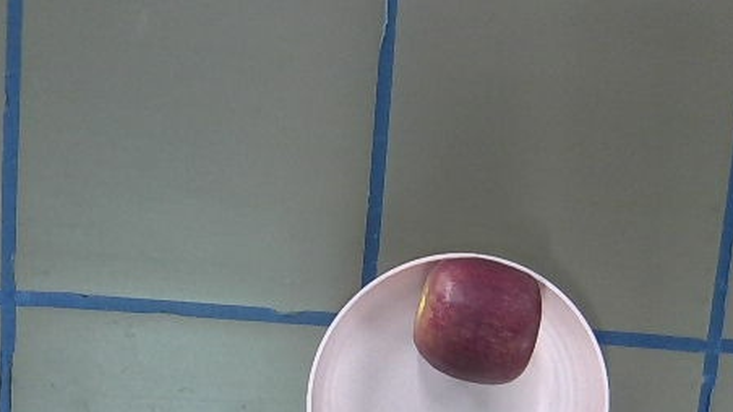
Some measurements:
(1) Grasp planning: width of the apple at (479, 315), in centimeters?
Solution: About 7.0cm
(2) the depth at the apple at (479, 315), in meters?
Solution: About 0.435m
